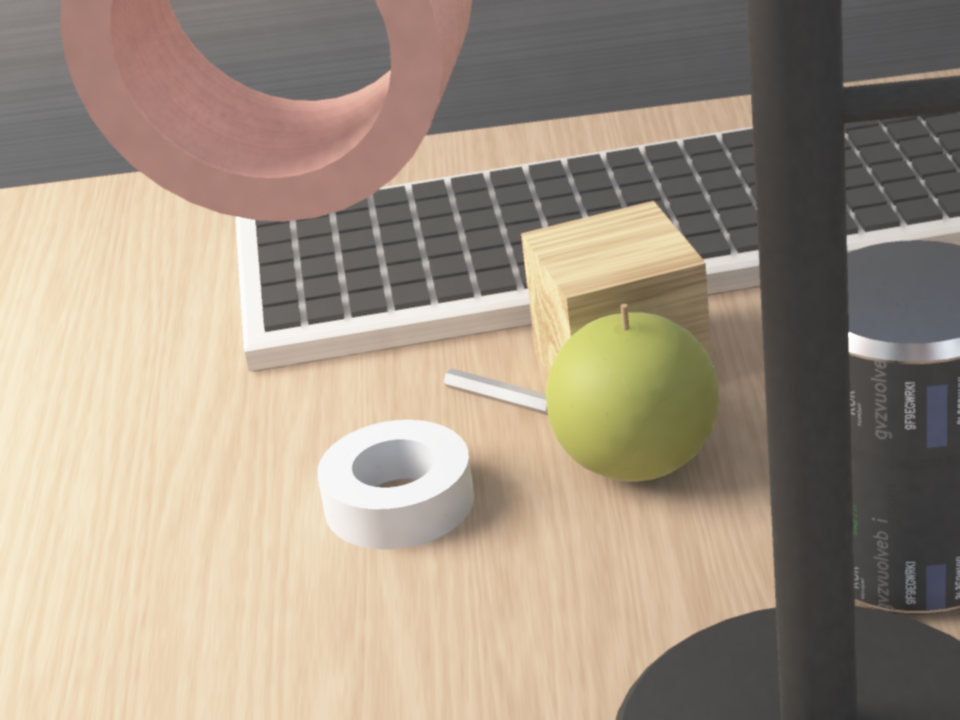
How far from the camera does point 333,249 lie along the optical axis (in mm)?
933

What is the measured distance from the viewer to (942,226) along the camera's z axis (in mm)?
893

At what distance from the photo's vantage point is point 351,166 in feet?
1.807

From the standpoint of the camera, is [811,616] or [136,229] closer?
[811,616]

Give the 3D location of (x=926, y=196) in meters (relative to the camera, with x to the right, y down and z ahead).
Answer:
(0.200, -0.073, 0.913)

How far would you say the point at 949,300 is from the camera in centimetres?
66.1

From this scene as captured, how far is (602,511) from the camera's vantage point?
0.770 m

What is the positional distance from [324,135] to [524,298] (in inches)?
12.51

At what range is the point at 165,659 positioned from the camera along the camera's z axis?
726 mm

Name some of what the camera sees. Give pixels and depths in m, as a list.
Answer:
- keyboard (476,222): 0.939 m

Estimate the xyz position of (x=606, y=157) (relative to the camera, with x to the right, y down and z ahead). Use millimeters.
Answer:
(61, -98, 984)

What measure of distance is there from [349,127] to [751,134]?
44.8 cm

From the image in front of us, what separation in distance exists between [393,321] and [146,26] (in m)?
0.325

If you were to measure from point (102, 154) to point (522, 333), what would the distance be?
0.373m

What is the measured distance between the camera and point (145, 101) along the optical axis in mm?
557

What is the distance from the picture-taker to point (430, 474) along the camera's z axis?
0.770 m

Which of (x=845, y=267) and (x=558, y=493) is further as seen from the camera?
(x=558, y=493)

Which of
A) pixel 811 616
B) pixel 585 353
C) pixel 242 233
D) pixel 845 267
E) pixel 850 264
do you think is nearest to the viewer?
pixel 845 267
